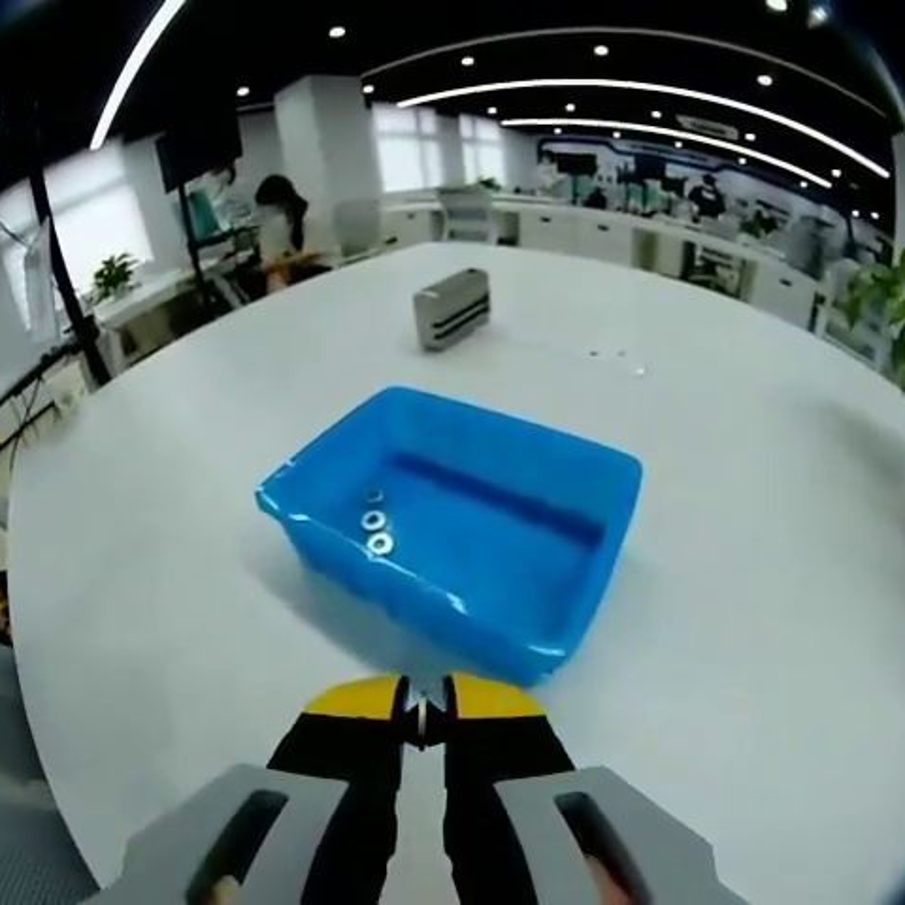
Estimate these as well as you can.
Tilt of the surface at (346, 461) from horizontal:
85 degrees
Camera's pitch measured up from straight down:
51 degrees
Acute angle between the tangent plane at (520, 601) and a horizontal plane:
0 degrees
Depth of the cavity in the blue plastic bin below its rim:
2 inches
